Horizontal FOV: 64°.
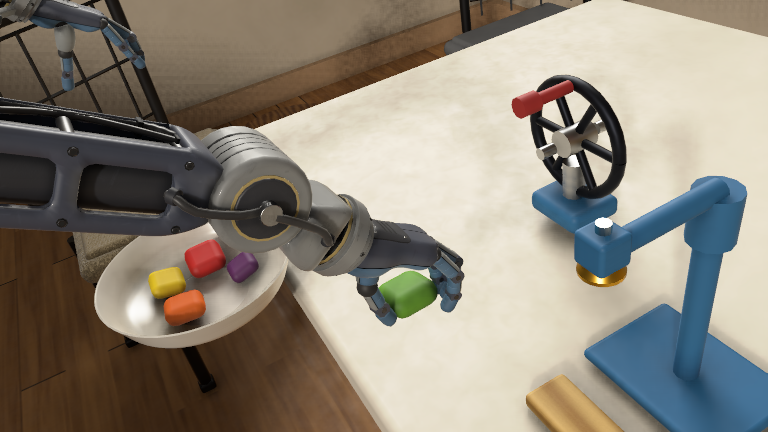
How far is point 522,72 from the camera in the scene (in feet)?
4.142

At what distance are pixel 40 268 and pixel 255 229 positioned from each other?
2.316m

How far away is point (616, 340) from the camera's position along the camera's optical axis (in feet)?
2.162

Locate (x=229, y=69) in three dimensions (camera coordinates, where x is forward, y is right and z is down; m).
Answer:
(3.062, -0.763, -0.724)

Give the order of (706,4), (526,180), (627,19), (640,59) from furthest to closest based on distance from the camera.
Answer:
(706,4)
(627,19)
(640,59)
(526,180)

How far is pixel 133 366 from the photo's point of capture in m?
1.860

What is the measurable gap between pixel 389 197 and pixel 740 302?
499 millimetres

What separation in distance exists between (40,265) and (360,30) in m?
1.911

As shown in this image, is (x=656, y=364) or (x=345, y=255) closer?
(x=345, y=255)

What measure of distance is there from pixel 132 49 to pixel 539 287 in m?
0.654

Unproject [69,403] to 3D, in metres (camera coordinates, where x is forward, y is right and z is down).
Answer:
(1.783, -0.904, 0.539)

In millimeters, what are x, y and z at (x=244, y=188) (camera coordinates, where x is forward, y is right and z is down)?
(392, -88, -17)

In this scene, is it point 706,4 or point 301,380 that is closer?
point 301,380

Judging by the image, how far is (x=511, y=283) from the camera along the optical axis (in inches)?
30.69

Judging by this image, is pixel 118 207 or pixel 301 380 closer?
pixel 118 207

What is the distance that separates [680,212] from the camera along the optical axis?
1.520ft

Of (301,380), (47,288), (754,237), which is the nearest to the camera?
(754,237)

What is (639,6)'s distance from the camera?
4.730ft

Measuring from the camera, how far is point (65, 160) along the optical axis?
0.337 meters

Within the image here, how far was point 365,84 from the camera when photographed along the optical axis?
3.236m

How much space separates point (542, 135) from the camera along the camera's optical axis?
84.5cm

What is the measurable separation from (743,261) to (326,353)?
4.058 feet

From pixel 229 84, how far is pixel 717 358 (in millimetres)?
2827
